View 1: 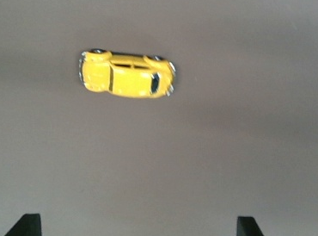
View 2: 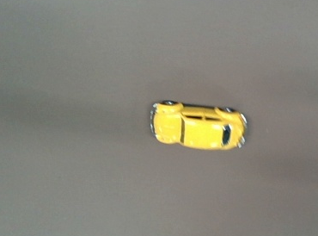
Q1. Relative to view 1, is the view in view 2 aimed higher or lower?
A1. higher

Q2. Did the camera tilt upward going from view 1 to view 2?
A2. yes

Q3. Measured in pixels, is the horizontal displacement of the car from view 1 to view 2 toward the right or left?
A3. right

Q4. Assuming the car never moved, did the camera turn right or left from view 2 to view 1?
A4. right

